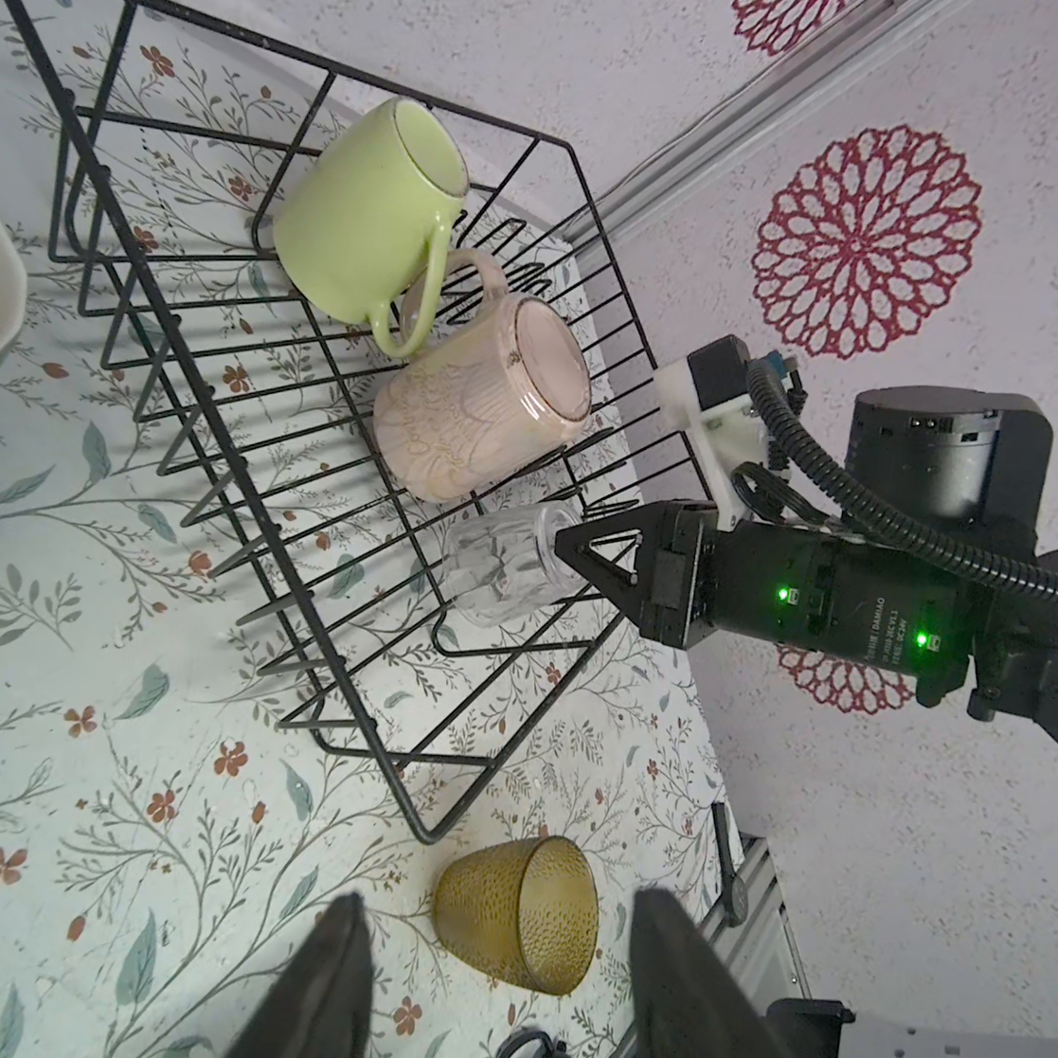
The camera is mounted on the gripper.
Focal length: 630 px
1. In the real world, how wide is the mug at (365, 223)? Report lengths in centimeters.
8.7 centimeters
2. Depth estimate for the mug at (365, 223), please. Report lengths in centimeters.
35.8 centimeters
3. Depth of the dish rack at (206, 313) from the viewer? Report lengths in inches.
14.6 inches
